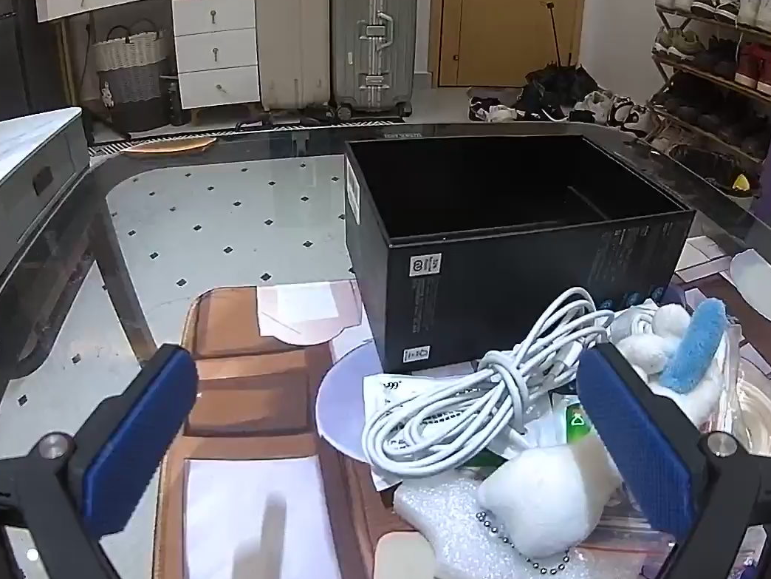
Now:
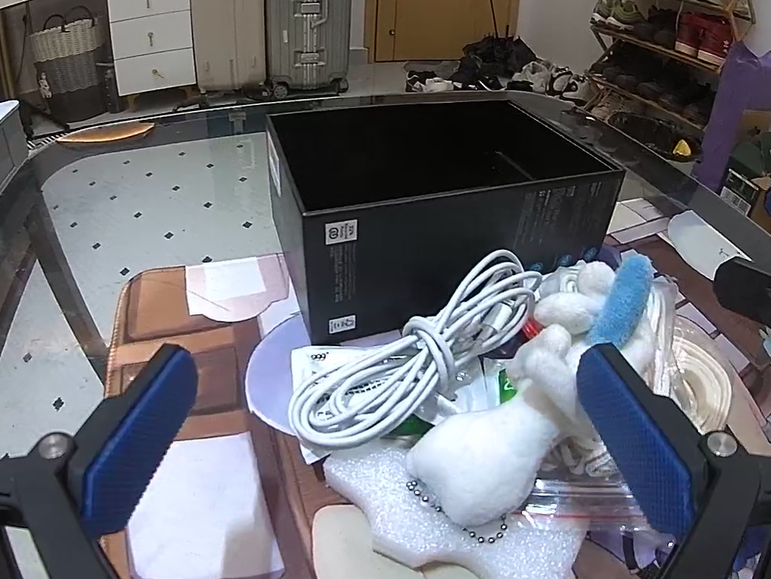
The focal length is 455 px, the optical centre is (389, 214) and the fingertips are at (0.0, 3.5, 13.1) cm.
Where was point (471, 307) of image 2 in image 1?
[547, 343]
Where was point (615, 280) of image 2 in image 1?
[691, 323]
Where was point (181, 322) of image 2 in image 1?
[252, 343]
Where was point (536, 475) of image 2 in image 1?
[602, 510]
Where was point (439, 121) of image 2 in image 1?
[513, 154]
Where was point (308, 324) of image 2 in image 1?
[382, 353]
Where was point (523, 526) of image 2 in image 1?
[584, 559]
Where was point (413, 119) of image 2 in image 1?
[488, 151]
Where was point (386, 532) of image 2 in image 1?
[452, 561]
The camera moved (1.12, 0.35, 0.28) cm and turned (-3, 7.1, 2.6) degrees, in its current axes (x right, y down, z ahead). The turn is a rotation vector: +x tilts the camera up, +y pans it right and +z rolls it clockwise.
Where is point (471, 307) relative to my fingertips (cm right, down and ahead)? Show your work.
Match in image 1: (547, 343)
Lens distortion: too large to triangulate
Depth by eye ≈ 17.2 cm
Right of the camera = (x - centre x) × depth / focal length = (471 - 389) × 17.2 / 455 = 3.1 cm
Down from the camera = (y - centre y) × depth / focal length = (307 - 214) × 17.2 / 455 = 3.5 cm
Offset = (right, down, depth) - fingertips = (3.1, 3.5, 17.2) - (0.0, 3.5, 13.1) = (3.1, 0.0, 4.1) cm
Between the fingers? no
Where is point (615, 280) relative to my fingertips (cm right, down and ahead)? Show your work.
Match in image 1: (691, 323)
Lens distortion: too large to triangulate
Depth by eye ≈ 12.7 cm
Right of the camera ≈ 7.0 cm
Down from the camera ≈ 2.0 cm
Offset = (right, down, depth) - fingertips = (7.0, 2.0, 12.7) - (0.0, 3.5, 13.1) = (7.0, -1.5, -0.4) cm
Between the fingers? no
